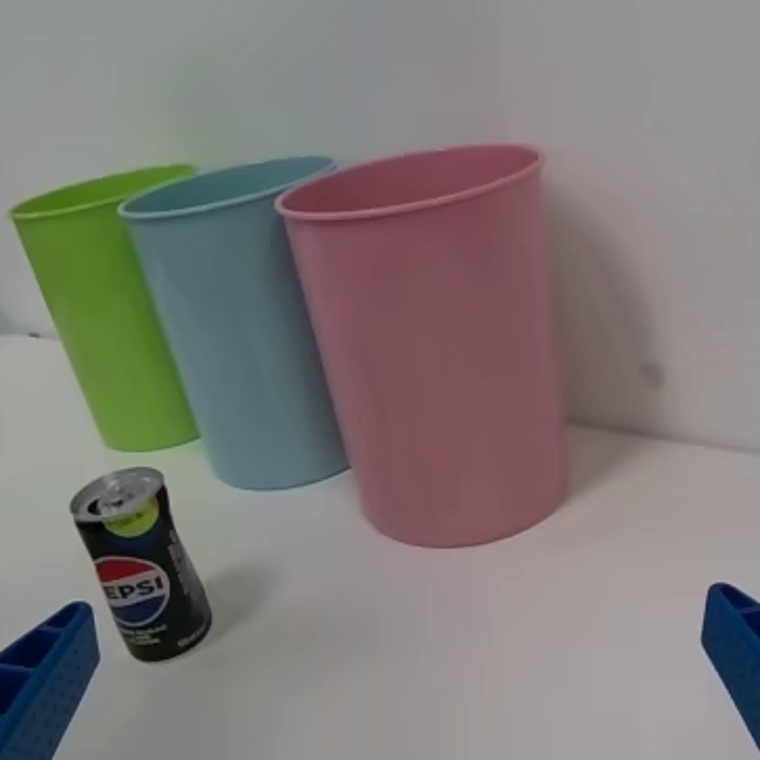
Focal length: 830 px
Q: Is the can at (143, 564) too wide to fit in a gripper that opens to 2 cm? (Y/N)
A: Y
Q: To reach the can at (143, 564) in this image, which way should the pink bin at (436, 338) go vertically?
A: down
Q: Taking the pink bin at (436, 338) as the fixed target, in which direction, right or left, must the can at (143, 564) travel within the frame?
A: right
